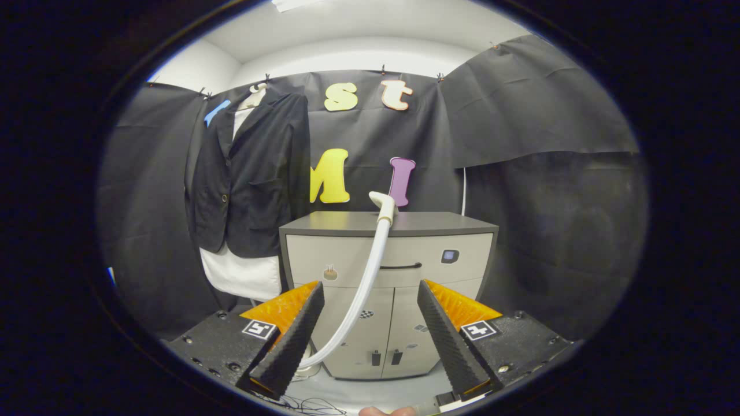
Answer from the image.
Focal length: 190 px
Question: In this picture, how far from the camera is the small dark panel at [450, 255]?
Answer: Around 39.4 cm.

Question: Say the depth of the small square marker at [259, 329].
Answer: Around 5.8 cm.

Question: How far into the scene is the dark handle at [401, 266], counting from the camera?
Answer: Around 38.8 cm.

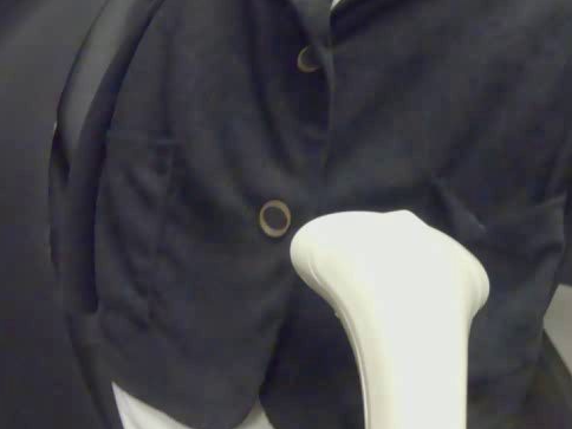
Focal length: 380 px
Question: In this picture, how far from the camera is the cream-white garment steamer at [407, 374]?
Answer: Around 10.0 cm.

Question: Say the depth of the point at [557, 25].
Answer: Around 18.7 cm.

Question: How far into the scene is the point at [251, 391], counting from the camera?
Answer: Around 23.1 cm.

